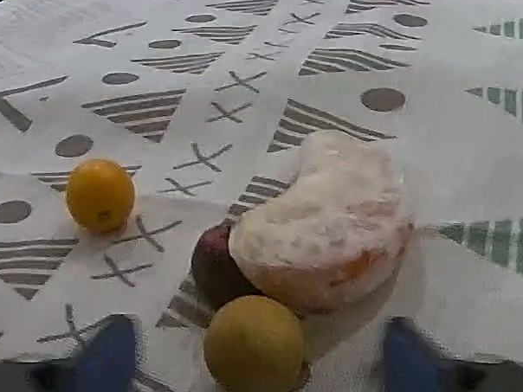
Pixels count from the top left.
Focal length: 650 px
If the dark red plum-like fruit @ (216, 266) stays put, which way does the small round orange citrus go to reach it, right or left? right
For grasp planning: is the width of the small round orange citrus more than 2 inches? no
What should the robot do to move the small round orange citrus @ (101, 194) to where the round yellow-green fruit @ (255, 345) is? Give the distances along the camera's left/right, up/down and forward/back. right 2.1 inches / down 1.3 inches / back 2.6 inches
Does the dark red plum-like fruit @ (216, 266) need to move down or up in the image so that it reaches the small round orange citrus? up
